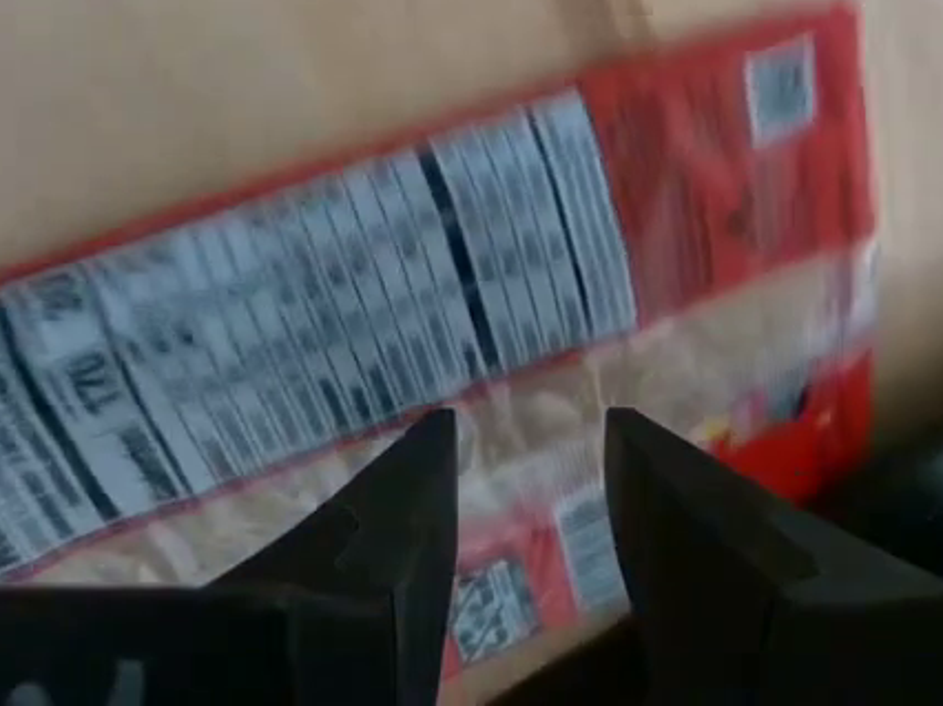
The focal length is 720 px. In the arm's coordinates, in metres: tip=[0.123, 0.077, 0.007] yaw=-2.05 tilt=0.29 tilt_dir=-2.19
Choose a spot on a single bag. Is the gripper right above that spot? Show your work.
Single bag: at (388, 330)
Where the gripper would land: (498, 370)
Gap right in the image ≈ -0.020 m
Gap up in the image ≈ 0.010 m
Image right, in the arm's axes = (cos(yaw), sin(yaw)) = (cos(-2.05), sin(-2.05)) = (-0.461, -0.887)
Image up, in the arm's axes = (-sin(yaw), cos(yaw)) = (0.887, -0.461)
Move = gap right × image right + gap up × image up = -0.020 × (-0.461, -0.887) + 0.010 × (0.887, -0.461) = (0.018, 0.013) m
New position = tip + move = (0.123, 0.077) + (0.018, 0.013) = (0.141, 0.090) m
Distance to move = √(0.018² + 0.013²) = 0.022 m
Lined up (within 0.02 m)? 0.022 ≥ 0.02, so no
